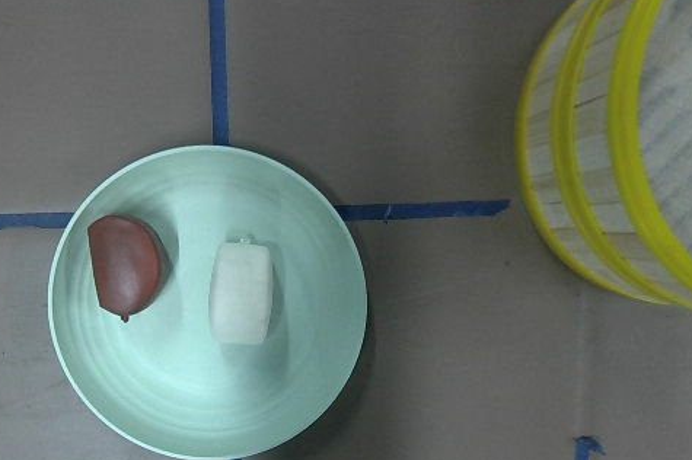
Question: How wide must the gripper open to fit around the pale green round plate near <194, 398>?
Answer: 7.8 inches

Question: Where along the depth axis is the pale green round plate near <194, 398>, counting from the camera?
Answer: 17.9 inches

